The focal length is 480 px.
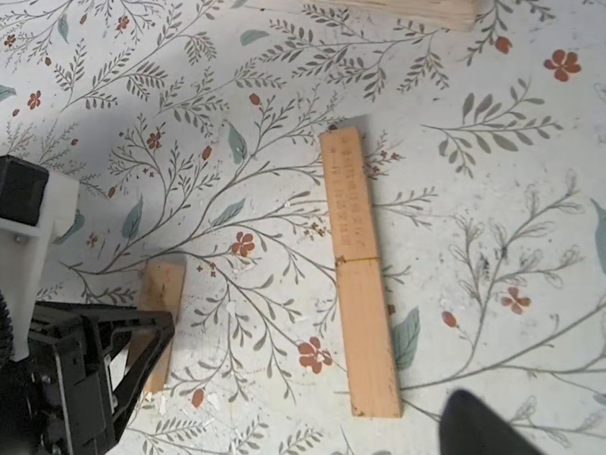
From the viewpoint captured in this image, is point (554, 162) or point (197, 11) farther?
point (197, 11)

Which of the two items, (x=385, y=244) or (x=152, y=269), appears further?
(x=152, y=269)

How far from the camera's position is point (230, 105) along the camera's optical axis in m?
0.348

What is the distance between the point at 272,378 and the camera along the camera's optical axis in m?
0.314

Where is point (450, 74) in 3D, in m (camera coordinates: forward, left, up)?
(0.312, -0.087, 0.089)

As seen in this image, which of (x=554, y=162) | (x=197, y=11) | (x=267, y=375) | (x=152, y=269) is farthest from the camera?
(x=197, y=11)

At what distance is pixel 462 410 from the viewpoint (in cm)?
10.3

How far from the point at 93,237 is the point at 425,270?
0.237m

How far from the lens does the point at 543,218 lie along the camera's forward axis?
0.291 meters

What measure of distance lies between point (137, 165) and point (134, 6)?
0.457ft

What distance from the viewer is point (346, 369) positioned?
0.290m

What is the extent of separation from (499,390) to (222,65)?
0.253m

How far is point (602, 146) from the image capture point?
0.947 ft

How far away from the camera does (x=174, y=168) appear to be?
0.352 m

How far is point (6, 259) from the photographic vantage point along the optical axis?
0.217 meters

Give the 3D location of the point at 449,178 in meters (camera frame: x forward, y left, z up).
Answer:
(0.305, -0.081, 0.029)

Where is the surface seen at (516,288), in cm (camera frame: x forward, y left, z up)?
(28.9, -10.6, -2.6)

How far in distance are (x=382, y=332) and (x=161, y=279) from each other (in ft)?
0.491

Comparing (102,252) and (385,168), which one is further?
(102,252)

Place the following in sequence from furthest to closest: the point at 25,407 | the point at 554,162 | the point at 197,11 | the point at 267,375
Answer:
the point at 197,11 → the point at 267,375 → the point at 554,162 → the point at 25,407

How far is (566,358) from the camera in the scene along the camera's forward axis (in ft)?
0.921

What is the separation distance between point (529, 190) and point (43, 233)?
0.851 feet

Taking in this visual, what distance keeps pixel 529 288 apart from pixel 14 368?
25.9cm
